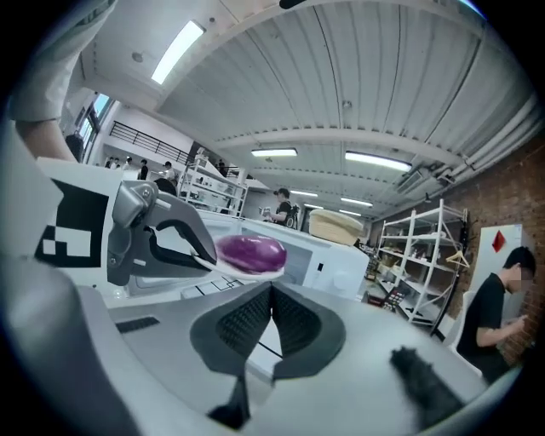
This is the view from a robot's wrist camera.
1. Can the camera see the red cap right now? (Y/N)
N
2. Check whether the distance from the camera to the eggplant is below 0.2 metres. (Y/N)
Y
